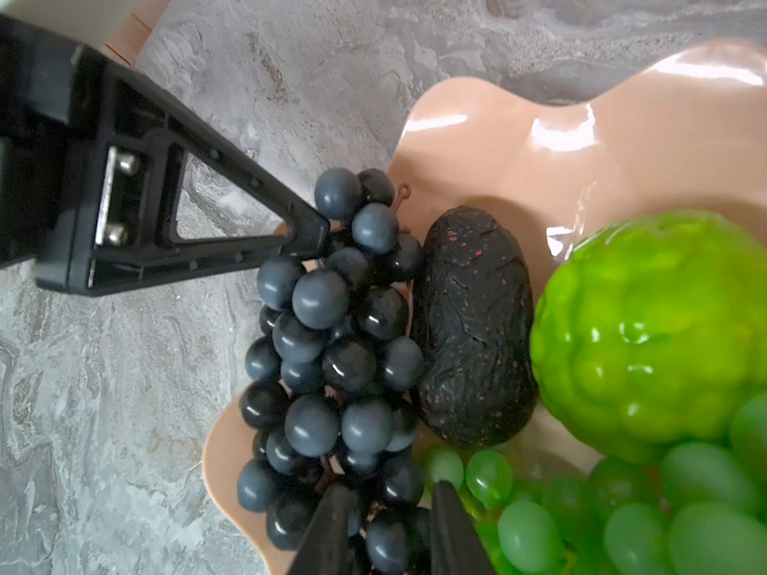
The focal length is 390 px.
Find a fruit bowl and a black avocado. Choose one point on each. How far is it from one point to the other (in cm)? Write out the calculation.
Fruit bowl: at (700, 135), depth ≈ 12.8 cm
Black avocado: at (475, 392), depth ≈ 13.2 cm
Offset in the image plane ≈ 10.8 cm
Depth offset = 13.2 - 12.8 = 0.4 cm
Distance = √(offset in the image plane² + depth offset²) = √(10.8² + 0.4²) = 10.8 cm
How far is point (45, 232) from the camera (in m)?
0.114
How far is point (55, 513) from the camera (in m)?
0.306
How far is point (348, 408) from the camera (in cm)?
13.2
